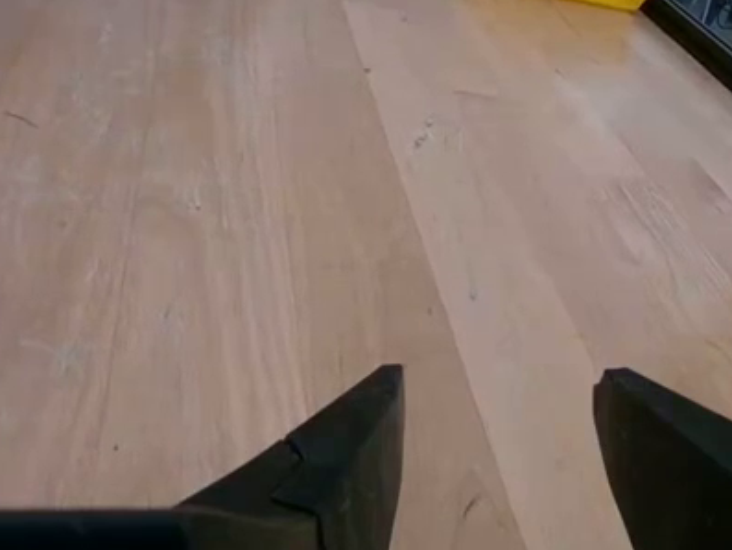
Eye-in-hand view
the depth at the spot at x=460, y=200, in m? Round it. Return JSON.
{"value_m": 0.24}

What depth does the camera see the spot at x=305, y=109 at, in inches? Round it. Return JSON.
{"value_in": 11}

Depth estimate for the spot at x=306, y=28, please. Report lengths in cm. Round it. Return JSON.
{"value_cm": 33}

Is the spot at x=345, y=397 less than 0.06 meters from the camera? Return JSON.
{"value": false}

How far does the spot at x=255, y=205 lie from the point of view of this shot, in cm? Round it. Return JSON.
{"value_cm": 21}

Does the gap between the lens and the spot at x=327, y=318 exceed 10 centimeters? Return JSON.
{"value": true}

